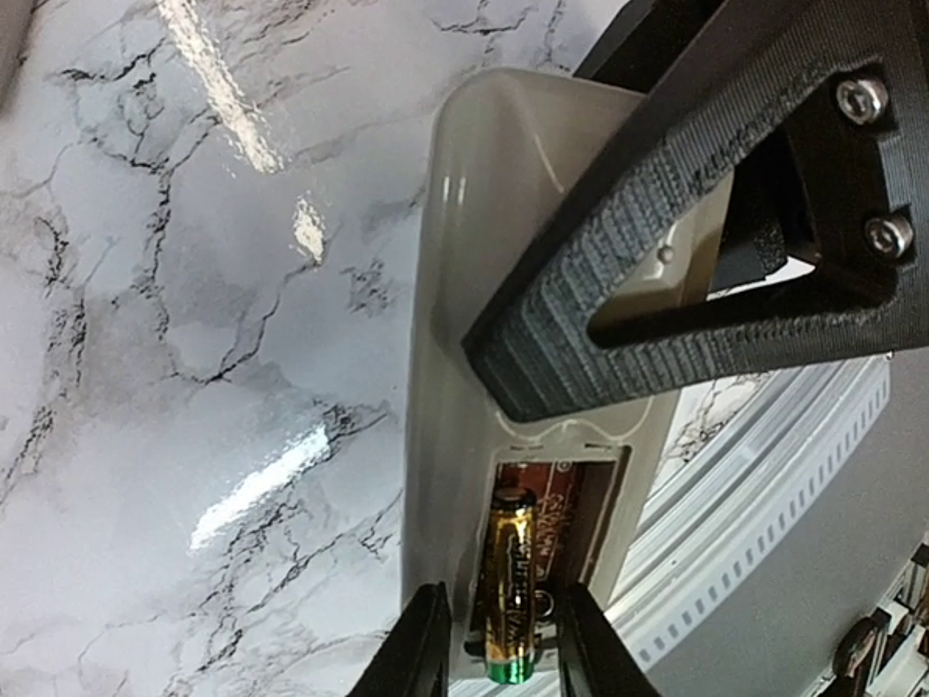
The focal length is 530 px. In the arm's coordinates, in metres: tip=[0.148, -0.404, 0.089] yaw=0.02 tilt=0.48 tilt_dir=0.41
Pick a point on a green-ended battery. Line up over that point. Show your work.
Green-ended battery: at (510, 591)
Going straight down, the gripper lands at: (502, 607)
Offset right in the image ≈ 0.001 m
Offset up in the image ≈ 0.006 m
Image right, in the arm's axes = (cos(yaw), sin(yaw)) = (cos(0.02), sin(0.02)) = (1.000, 0.020)
Image up, in the arm's axes = (-sin(yaw), cos(yaw)) = (-0.020, 1.000)
Move = offset right · image right + offset up · image up = 0.001 · (1.000, 0.020) + 0.006 · (-0.020, 1.000) = (0.001, 0.006) m
Target = tip + move = (0.148, -0.404) + (0.001, 0.006) = (0.149, -0.398) m
Distance to move = √(0.001² + 0.006²) = 0.006 m
Lined up to begin with (within 0.02 m)? 0.006 < 0.02, so yes
